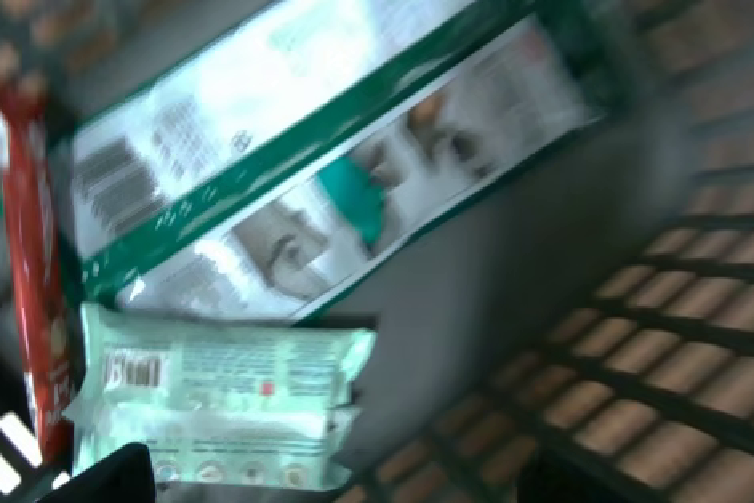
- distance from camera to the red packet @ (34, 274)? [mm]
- 228 mm.
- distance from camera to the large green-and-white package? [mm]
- 260 mm.
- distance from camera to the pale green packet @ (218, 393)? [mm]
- 246 mm.
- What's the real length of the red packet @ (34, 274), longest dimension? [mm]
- 170 mm.
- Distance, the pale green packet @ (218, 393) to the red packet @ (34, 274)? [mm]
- 97 mm.
